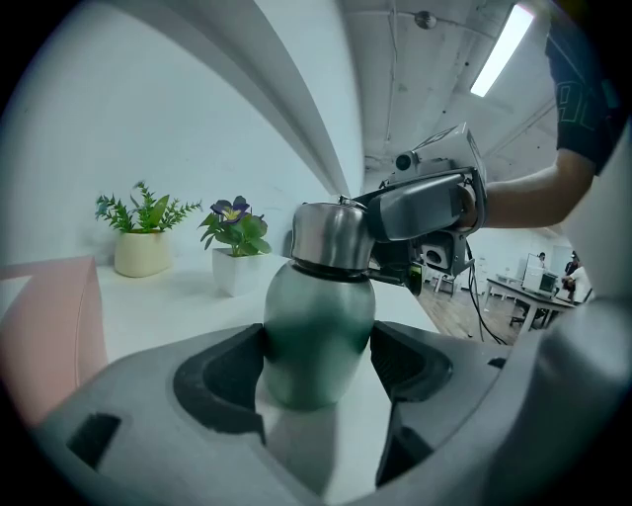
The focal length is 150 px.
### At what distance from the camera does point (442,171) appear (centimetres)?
10.1 centimetres

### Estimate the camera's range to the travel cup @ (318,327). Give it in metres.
0.062 metres

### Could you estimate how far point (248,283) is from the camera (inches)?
9.2 inches

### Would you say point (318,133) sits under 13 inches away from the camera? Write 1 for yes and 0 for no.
0

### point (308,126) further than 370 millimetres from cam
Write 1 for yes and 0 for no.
1

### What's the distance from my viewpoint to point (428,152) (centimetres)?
11.4 centimetres

